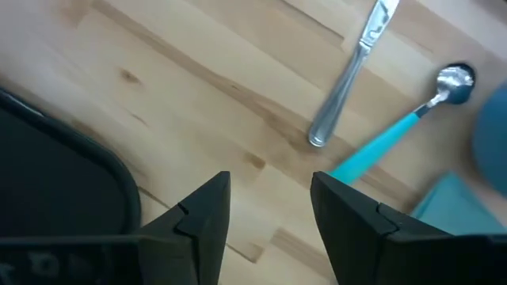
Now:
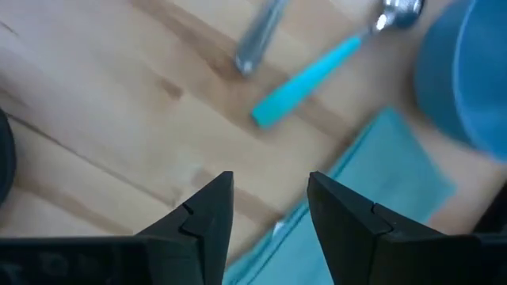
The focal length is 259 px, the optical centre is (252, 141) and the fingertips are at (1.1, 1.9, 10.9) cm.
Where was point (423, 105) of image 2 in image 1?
[483, 168]
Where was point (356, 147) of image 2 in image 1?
[421, 210]
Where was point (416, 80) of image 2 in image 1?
[475, 146]
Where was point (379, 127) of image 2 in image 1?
[441, 190]
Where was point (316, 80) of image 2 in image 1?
[381, 152]
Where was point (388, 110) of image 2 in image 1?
[449, 175]
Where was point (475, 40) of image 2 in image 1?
out of view
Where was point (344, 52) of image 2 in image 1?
[405, 125]
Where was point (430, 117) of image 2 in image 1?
[491, 181]
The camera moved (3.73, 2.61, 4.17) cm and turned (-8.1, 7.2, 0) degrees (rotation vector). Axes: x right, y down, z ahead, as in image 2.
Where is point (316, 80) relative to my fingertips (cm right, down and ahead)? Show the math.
In image 1: (381, 152)
Lens distortion: small
Without the rotation = (381, 152) rotated by (8.1, -7.2, 0) degrees = (343, 116)
Disparity in y = 116 − 80 = 36 px
Pixels from centre = 116 − 141 = -25 px
Depth = (focal length × move down − pixels from centre × move ahead) / disparity = (259 × 2.61 − (-25) × 4.17) / 36 = (675.99 − (-104.25)) / 36 = 780.24 / 36 = 21.7 cm
Right of the camera = (x − centre x) × depth / focal length = (316 − 252) × 21.7 / 259 = 5.4 cm
Down from the camera = (y − centre y) × depth / focal length = (80 − 141) × 21.7 / 259 = -5.1 cm
Offset = (right, down, depth) − fingertips = (5.4, -5.1, 21.7) − (1.1, 1.9, 10.9) = (4.3, -7.0, 10.8) cm
Between the fingers? no
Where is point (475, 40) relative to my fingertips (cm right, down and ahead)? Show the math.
In image 1: out of view, so can't triangulate
Estimated depth ≈ 22.0 cm
Right of the camera ≈ 19.2 cm
Down from the camera ≈ -8.7 cm
Offset = (right, down, depth) − fingertips = (19.2, -8.7, 22.0) − (1.1, 1.9, 10.9) = (18.1, -10.6, 11.1) cm
Between the fingers? no
